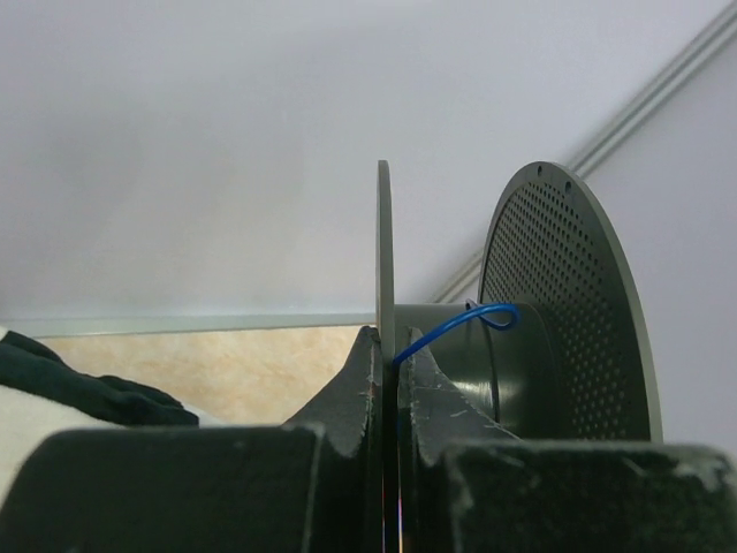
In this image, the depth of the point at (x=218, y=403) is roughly 60.9 cm.
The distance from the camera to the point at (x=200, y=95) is 44.9 cm.
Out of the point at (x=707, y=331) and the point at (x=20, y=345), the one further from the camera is the point at (x=707, y=331).
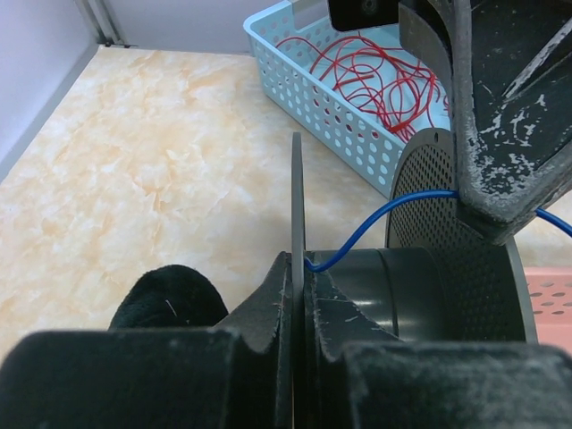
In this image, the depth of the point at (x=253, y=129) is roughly 42.6 cm.
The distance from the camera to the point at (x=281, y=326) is 8.1 cm.
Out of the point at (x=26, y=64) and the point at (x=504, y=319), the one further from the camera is the point at (x=26, y=64).
